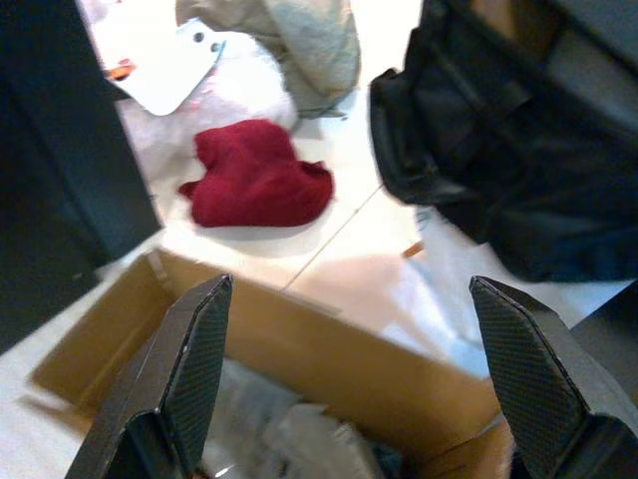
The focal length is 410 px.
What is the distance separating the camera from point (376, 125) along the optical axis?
0.630 metres

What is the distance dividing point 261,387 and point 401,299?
0.428 m

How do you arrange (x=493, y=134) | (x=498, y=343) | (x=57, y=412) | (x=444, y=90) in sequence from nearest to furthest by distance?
(x=498, y=343) < (x=57, y=412) < (x=493, y=134) < (x=444, y=90)

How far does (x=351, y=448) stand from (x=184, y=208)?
71.1 cm

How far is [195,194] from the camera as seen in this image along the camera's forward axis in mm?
981

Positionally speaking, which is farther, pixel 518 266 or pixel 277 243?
pixel 277 243

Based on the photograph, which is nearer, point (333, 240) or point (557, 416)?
point (557, 416)

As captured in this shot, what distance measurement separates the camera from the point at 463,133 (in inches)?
19.97

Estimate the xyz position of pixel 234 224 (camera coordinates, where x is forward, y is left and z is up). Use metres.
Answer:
(1.000, 0.212, 0.031)

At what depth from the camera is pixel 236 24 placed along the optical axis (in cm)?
109.0

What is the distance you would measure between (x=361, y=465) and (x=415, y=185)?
0.421 metres

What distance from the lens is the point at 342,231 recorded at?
1.052 metres

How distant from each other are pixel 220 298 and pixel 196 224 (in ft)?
3.069

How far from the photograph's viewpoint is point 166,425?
68mm

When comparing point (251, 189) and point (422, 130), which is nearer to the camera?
point (422, 130)

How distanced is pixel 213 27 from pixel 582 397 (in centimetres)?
125.9

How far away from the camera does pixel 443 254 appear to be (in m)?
0.697

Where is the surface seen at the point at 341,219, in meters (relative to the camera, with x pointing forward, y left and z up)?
(1.078, -0.059, 0.047)

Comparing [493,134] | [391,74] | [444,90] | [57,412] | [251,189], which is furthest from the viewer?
[251,189]

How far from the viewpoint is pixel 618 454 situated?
6.6 centimetres

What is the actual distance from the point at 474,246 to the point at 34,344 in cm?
87.1

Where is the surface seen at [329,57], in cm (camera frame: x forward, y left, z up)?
(112.1, -2.8, 50.4)

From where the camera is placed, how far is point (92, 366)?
16.72 inches
